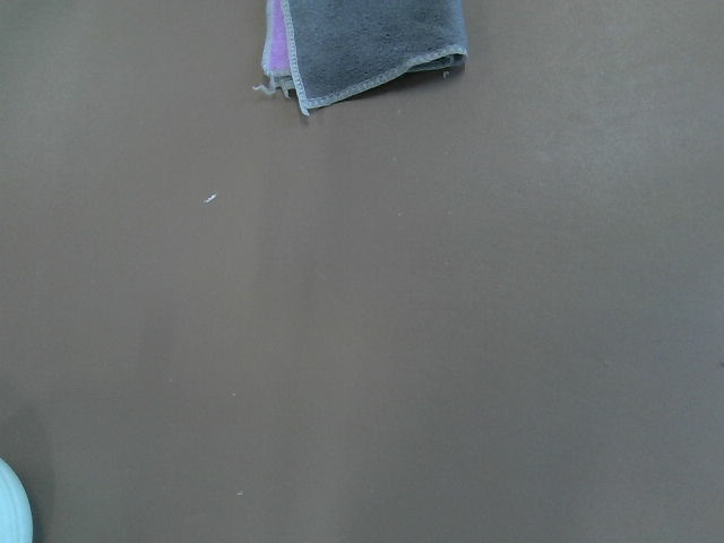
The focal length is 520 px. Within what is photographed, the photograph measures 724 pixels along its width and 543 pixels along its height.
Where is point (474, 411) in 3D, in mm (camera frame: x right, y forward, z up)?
(59, 280, -76)

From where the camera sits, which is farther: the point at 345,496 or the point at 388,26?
the point at 388,26

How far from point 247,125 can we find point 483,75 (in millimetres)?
153

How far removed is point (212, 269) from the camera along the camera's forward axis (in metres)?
0.332

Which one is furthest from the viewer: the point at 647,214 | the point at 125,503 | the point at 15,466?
the point at 15,466

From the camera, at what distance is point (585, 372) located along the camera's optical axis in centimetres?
27.0

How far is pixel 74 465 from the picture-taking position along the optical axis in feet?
1.086

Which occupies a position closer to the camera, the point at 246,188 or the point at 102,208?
the point at 246,188

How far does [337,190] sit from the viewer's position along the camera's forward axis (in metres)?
0.321

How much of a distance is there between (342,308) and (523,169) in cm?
13.1

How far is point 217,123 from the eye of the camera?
35.0 centimetres

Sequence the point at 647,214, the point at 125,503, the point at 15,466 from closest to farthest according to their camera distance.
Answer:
1. the point at 647,214
2. the point at 125,503
3. the point at 15,466

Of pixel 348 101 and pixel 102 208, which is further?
pixel 102 208

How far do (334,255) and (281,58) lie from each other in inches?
5.26

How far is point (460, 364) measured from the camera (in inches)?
11.24

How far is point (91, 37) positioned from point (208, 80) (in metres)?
0.113

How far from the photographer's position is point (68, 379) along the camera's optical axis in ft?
1.126

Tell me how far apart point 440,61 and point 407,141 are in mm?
51

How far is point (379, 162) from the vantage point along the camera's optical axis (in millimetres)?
317

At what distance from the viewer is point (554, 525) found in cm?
26.1

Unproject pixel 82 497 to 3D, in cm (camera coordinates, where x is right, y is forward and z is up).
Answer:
(-17.6, 32.6, -14.2)

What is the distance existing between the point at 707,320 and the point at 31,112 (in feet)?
1.523

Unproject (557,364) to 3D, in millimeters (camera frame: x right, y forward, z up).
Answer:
(101, 274, -50)
